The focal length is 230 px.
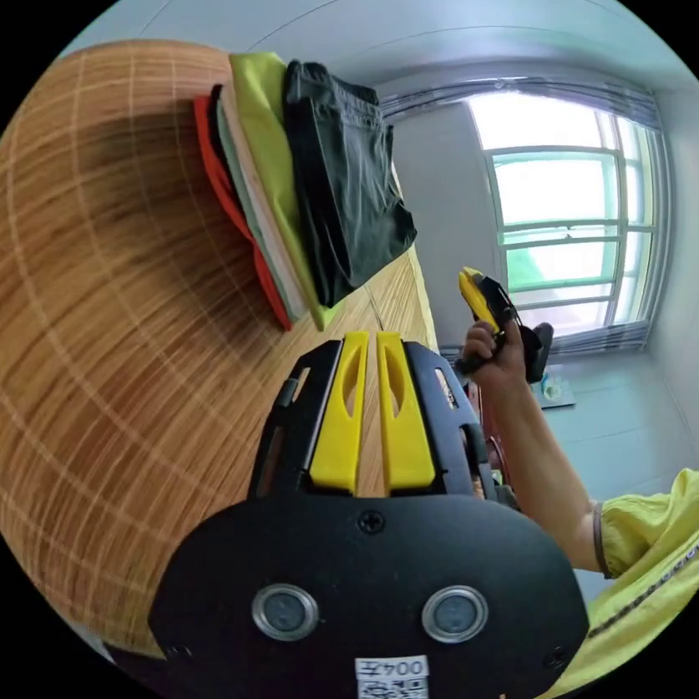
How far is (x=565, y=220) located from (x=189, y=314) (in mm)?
2630

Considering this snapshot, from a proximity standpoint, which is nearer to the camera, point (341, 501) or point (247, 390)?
point (341, 501)

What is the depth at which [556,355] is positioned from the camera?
6.633 ft

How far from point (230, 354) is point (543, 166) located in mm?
2480

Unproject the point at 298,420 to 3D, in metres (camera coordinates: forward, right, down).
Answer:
(0.079, -0.018, 0.025)

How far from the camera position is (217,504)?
0.126m

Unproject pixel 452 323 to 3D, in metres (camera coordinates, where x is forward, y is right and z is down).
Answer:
(2.288, 1.063, -0.266)

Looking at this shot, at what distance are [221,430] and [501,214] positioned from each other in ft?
7.440

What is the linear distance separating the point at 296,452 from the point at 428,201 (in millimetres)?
2104

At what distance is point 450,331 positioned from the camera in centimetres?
235.3

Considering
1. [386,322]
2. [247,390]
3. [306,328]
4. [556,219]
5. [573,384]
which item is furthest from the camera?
[573,384]

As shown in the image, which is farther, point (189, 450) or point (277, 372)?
point (277, 372)

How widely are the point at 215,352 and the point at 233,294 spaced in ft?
0.146

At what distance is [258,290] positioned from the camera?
0.181 meters

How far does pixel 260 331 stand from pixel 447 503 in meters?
0.173

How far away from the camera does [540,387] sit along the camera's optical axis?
1.969m

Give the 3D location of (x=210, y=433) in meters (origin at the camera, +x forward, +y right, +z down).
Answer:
(0.134, -0.090, 0.054)

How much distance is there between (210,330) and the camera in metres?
0.141

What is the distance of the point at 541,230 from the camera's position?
1.506 m

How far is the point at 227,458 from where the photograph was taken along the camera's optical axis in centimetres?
14.2

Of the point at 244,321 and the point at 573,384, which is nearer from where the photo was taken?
the point at 244,321

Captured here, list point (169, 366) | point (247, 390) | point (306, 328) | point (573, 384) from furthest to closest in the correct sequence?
point (573, 384) > point (306, 328) > point (247, 390) > point (169, 366)

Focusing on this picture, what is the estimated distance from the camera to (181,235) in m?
0.118
